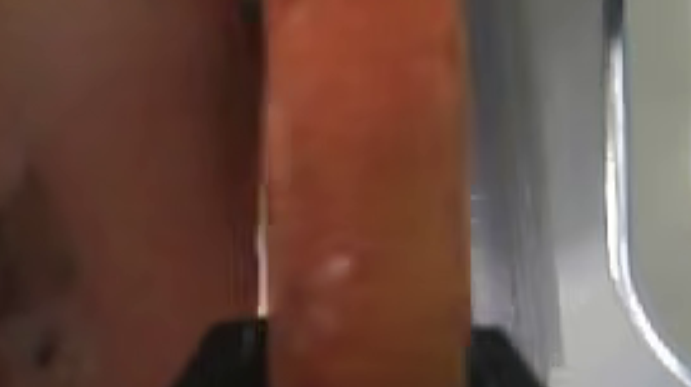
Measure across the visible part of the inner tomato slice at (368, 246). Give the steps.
Real size ≈ 1.6 cm
Endpoints: (267, 246), (469, 246)
Size in the image = 469 − 267 = 202 px
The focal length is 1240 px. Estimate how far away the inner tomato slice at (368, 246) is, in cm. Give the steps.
Depth = focal length × real size / size in the image = 1240 × 1.6 / 202 = 9.8 cm
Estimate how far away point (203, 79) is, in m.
0.162
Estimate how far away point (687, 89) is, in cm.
18.1
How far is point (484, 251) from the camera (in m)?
0.199
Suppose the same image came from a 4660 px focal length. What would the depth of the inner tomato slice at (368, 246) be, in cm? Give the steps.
Depth = focal length × real size / size in the image = 4660 × 1.6 / 202 = 36.9 cm
